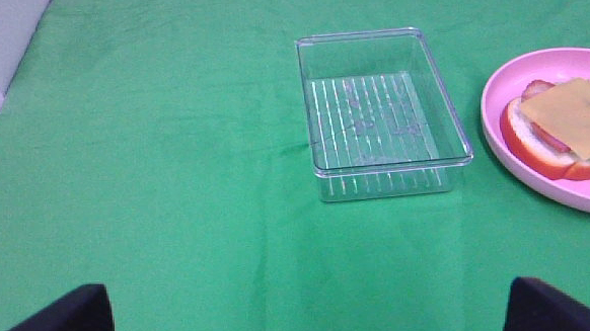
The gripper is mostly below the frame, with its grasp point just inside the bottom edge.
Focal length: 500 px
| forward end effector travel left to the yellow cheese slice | 35.5 cm |
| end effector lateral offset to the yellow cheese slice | 25.6 cm right |
